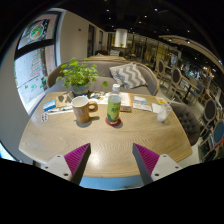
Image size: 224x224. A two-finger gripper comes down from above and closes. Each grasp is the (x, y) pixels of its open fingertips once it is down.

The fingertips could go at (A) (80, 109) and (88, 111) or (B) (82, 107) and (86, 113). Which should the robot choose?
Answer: B

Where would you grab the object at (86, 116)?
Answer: [[72, 111], [90, 107]]

